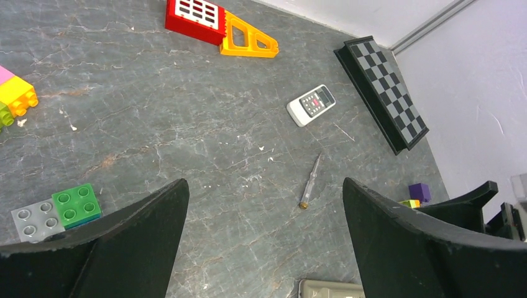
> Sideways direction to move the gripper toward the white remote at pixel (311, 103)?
right
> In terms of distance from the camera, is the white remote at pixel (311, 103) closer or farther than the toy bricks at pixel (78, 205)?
farther
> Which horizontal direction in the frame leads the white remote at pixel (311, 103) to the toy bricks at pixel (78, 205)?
left
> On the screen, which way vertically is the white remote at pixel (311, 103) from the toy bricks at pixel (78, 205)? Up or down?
up
